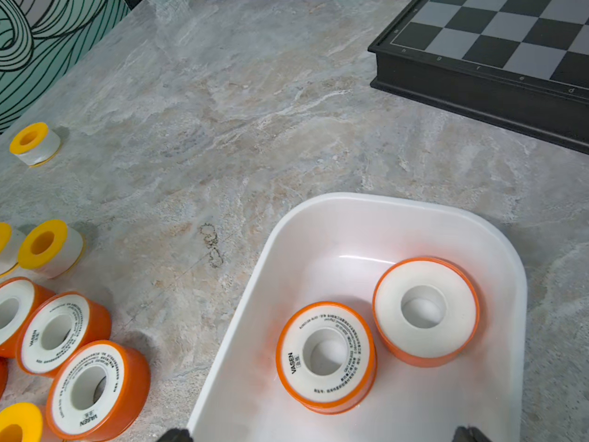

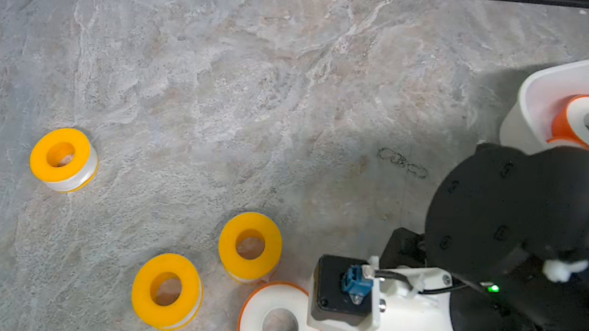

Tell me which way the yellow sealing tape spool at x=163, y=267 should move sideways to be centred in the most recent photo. right
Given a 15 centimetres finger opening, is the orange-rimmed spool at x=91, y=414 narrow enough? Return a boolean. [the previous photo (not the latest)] true
